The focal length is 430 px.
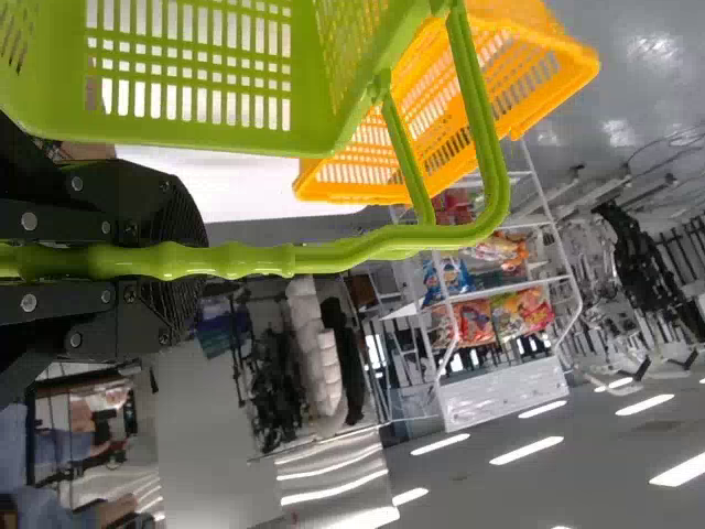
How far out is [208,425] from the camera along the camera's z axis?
480.4 centimetres

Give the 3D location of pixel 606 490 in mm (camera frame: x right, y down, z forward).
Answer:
(2465, 2234, 4144)

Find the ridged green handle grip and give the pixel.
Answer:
[252,259]

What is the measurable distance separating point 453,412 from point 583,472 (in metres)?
4.01

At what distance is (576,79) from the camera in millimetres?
489

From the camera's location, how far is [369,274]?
4.38 metres

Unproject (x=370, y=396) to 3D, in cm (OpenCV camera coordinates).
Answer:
(17.2, 123.2, 391.9)

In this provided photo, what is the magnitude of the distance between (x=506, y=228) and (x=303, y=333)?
6.892ft

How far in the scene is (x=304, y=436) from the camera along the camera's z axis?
379.4 cm

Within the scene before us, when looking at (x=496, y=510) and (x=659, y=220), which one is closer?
(x=496, y=510)

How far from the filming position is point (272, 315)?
12.470 ft

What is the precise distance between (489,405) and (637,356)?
2371mm

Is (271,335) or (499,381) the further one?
(271,335)

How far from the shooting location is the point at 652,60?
2.15m

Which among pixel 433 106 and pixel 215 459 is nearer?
pixel 433 106

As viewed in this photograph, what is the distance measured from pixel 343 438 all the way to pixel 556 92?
3859 millimetres

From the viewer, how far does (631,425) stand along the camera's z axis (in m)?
6.06

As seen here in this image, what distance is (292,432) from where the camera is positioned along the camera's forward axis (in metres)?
3.32
